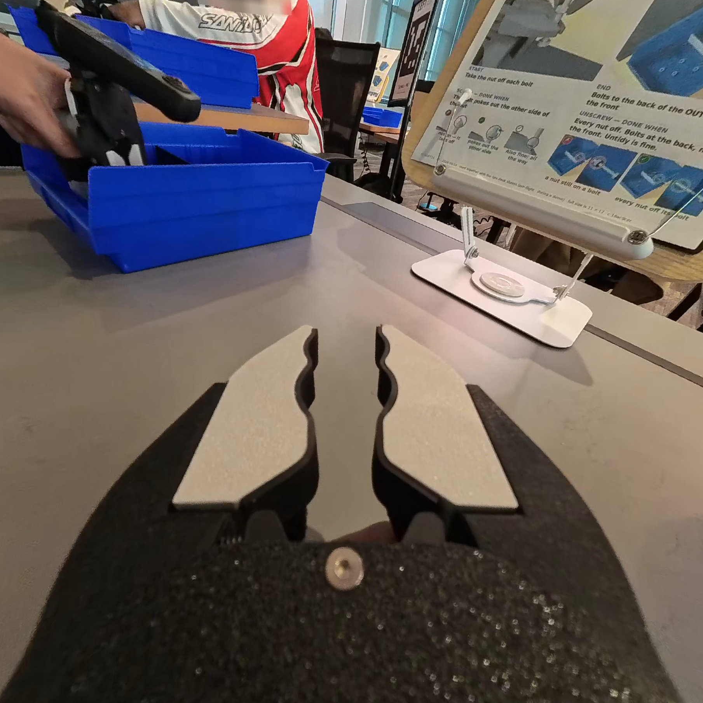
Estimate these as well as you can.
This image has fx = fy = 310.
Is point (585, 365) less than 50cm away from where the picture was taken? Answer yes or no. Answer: Yes
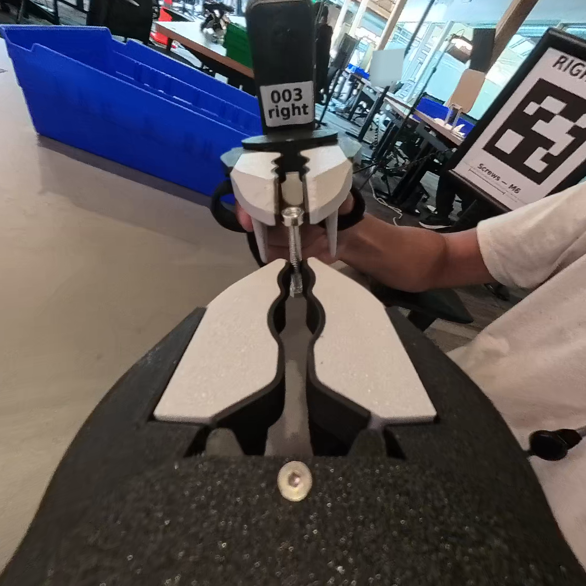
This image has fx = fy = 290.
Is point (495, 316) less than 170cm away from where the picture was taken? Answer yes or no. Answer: No
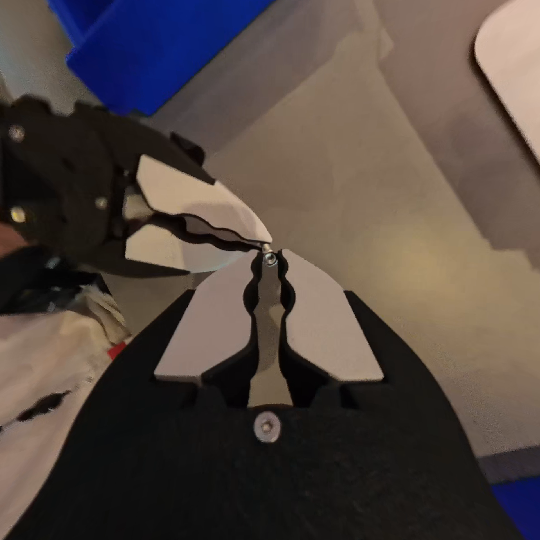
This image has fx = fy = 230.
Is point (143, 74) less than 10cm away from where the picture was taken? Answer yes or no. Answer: No
